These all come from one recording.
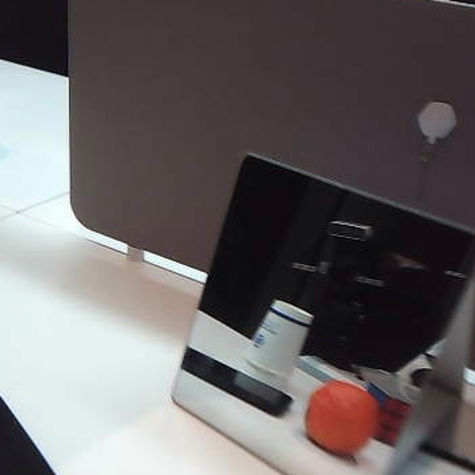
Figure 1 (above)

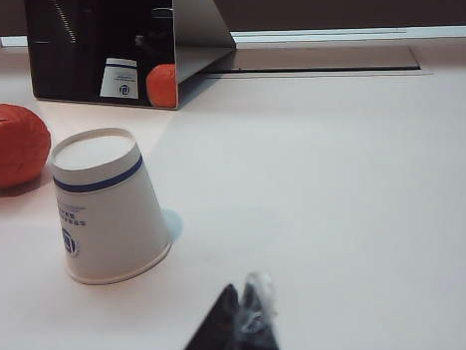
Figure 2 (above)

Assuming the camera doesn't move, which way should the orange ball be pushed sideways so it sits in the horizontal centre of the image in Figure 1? left
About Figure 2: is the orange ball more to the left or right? left
